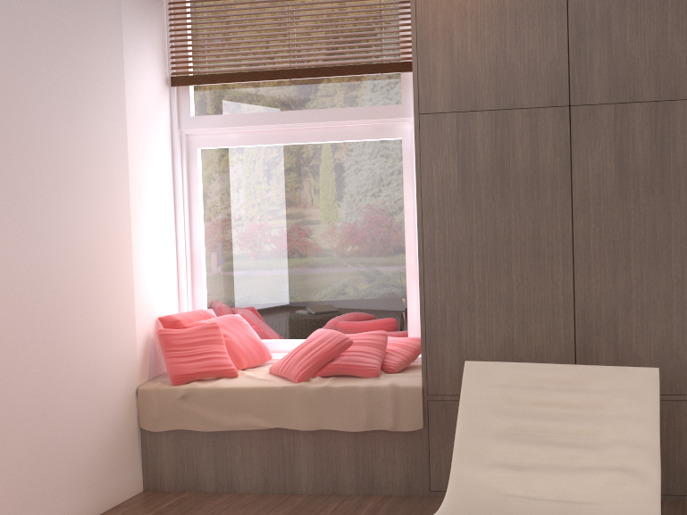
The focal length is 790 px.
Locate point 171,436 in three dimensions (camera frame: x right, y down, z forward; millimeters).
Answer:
(-850, 885, 3934)

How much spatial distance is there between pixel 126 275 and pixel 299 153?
1.23 m

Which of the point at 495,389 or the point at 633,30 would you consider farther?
the point at 633,30

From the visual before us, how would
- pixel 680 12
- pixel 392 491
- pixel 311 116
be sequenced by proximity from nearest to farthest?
pixel 680 12 → pixel 392 491 → pixel 311 116

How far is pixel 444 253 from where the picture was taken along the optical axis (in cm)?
368

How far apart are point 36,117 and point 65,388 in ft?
3.84

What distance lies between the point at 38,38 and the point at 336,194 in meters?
1.77

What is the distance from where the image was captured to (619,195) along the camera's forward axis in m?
3.55

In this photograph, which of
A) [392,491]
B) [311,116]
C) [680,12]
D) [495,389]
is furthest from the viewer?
[311,116]

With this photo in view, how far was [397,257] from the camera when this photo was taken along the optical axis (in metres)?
4.44

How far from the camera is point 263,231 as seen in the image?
4.55 m

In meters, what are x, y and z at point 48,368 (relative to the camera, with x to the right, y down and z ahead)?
(-1.25, 0.47, 3.37)

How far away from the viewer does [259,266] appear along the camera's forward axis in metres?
4.56

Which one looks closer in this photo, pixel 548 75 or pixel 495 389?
pixel 495 389

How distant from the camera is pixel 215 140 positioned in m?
4.55

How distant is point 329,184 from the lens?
4480 millimetres

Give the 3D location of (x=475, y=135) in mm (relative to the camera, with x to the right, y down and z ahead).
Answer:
(608, -563, 3636)

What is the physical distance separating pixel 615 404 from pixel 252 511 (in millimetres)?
1739

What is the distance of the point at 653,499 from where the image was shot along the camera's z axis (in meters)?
2.54

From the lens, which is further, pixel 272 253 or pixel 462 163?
pixel 272 253

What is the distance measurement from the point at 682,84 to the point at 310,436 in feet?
7.69

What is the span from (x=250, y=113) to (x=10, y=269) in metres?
1.73

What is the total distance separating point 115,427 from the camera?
3778mm
